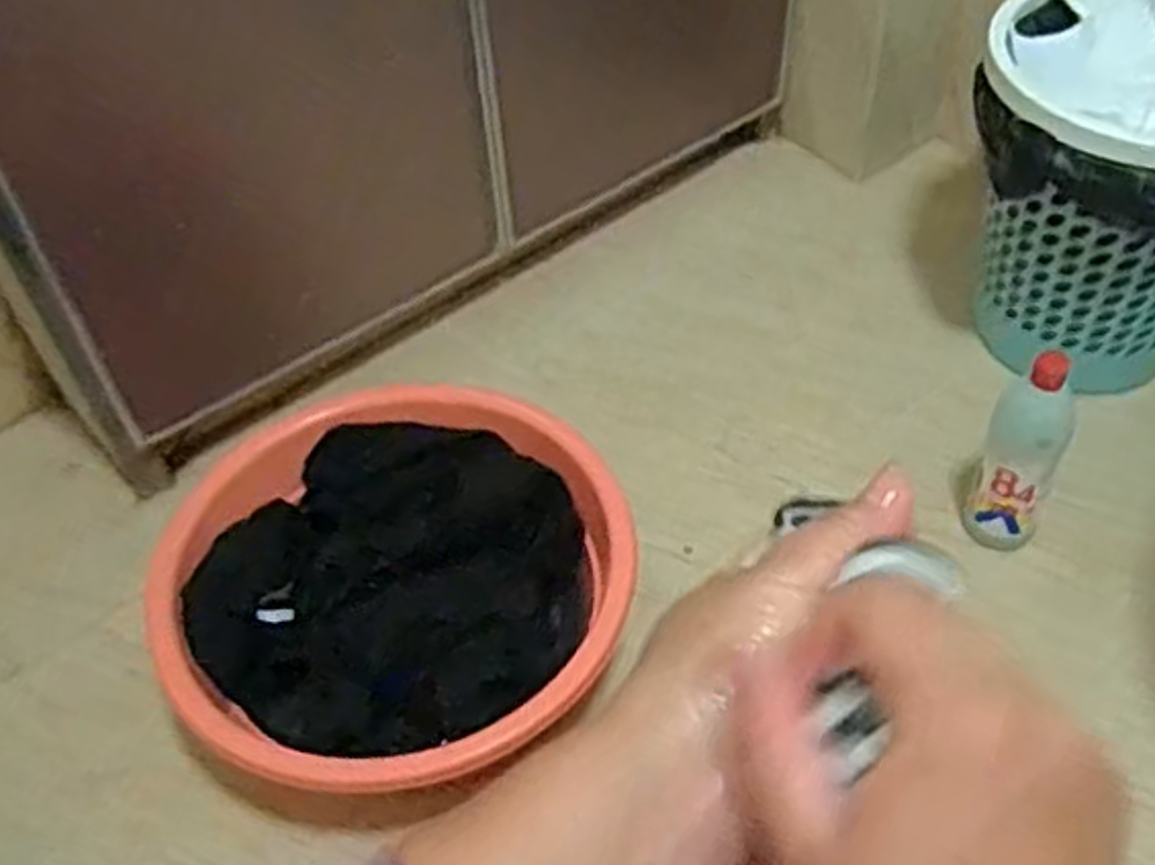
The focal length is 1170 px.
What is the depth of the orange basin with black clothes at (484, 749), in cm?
90.9
